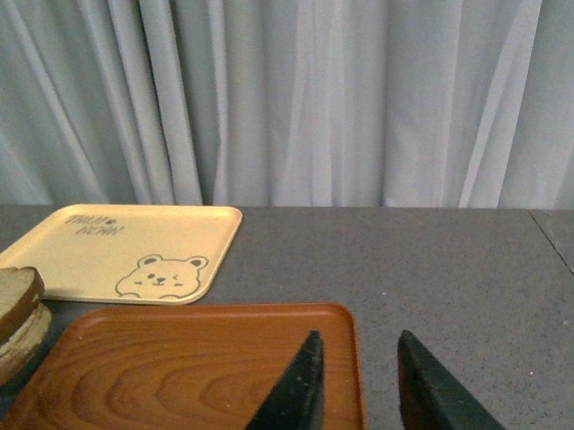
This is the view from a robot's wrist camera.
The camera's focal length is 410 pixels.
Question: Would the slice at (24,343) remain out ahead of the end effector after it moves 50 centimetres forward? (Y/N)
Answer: N

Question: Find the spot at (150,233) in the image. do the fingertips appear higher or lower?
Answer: In the image, the fingertips appear lower than the spot at (150,233).

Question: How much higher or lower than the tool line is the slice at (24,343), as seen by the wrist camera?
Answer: 18.2 centimetres down in the wrist view.

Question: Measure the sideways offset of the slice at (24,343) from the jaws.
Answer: Around 27.9 centimetres to the left.

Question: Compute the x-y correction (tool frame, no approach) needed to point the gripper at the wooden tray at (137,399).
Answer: Approximately 18.1 centimetres to the left and 23.1 centimetres down.

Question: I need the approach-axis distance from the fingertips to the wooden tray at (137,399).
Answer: It's 17.3 centimetres.

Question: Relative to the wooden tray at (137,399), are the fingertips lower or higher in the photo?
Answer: In the photo, the fingertips appear higher than the wooden tray at (137,399).

